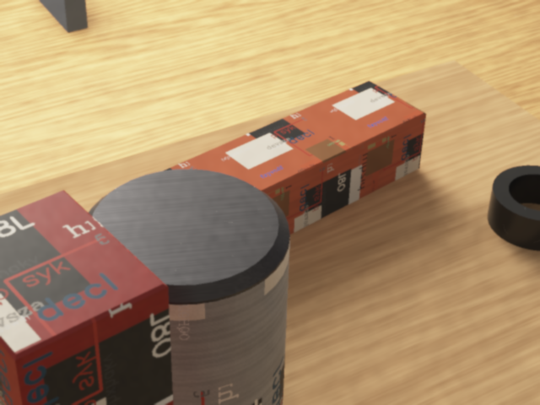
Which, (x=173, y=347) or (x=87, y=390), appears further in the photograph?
(x=173, y=347)

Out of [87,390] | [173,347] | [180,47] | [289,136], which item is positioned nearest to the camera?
[87,390]

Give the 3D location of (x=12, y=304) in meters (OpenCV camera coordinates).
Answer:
(-0.055, 0.022, 0.236)

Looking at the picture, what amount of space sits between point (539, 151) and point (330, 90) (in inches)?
63.52

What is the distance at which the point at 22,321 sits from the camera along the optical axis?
9.13 inches

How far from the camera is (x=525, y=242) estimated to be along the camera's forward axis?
21.68 inches

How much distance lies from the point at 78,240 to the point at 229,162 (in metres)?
0.291

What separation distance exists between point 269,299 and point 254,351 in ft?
0.068

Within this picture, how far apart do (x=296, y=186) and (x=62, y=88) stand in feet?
5.700

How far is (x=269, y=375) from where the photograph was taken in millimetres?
401

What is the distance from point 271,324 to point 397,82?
0.327 m

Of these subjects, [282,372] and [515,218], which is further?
[515,218]

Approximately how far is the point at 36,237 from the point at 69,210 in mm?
12

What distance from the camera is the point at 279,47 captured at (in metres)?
2.363

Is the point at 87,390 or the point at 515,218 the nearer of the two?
the point at 87,390

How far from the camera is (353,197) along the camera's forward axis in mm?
577

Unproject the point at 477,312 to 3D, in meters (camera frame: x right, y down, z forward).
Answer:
(0.097, 0.051, 0.514)

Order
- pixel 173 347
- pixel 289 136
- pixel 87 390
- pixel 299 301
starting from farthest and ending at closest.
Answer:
1. pixel 289 136
2. pixel 299 301
3. pixel 173 347
4. pixel 87 390

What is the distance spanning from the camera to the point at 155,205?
39.3 cm

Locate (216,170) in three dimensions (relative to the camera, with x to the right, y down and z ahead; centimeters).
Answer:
(-2.6, -1.5, 53.7)

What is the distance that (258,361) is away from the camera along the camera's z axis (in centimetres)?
39.0

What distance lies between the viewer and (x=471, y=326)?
50.7 centimetres

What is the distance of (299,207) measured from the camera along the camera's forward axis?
1.807 feet
